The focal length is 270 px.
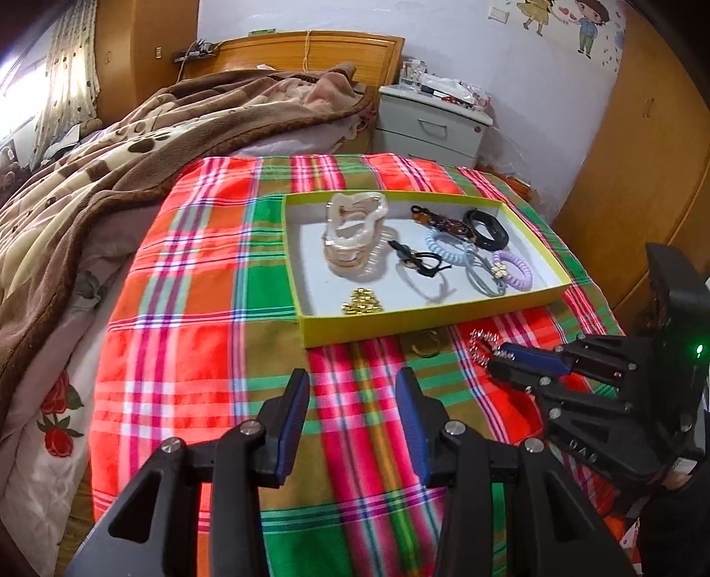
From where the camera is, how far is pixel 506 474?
0.208ft

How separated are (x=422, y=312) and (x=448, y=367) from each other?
4.9 cm

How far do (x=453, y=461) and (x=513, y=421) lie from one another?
13.3cm

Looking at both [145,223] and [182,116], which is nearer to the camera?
[145,223]

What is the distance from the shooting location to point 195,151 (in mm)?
389

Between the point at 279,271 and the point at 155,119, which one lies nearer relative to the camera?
the point at 279,271

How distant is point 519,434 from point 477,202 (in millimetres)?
272

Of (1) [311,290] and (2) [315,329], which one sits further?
(1) [311,290]

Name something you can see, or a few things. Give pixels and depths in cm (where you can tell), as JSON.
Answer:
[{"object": "gold ring", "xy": [426, 344]}, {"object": "yellow-green tray", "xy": [426, 318], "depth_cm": 18.5}, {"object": "brown blanket", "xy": [133, 147]}, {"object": "sparkly beaded bracelet", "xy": [482, 344]}, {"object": "white nightstand", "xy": [431, 124], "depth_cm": 76.7}, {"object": "purple coil band", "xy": [515, 271]}]

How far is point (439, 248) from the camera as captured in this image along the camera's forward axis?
0.825 ft

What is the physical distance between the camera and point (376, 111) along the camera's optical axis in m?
0.80

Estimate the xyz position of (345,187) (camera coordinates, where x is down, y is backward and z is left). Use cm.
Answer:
(-14.6, -31.5, 0.7)

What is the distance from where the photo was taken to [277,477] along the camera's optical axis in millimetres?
64

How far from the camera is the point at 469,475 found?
5.7cm

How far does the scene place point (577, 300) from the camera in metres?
0.26

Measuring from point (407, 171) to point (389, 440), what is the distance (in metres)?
0.36

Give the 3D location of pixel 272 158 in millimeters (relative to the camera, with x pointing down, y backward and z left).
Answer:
(-222, -359, 119)

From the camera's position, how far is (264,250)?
0.24 m
